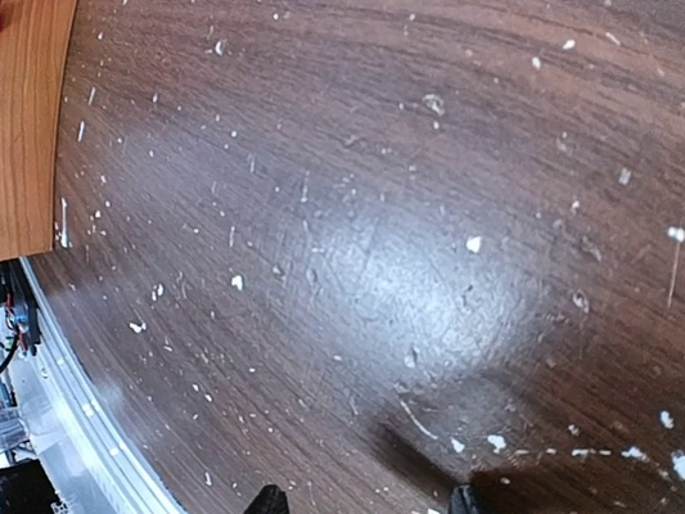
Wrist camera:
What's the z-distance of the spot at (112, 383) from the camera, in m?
Approximately 0.220 m.
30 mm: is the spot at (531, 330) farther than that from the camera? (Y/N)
Y.
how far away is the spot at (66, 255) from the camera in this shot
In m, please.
Approximately 0.234 m.
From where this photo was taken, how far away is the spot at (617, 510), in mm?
Approximately 67 mm.
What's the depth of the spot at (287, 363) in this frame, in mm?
Approximately 118 mm.
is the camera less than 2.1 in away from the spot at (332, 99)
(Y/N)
N.
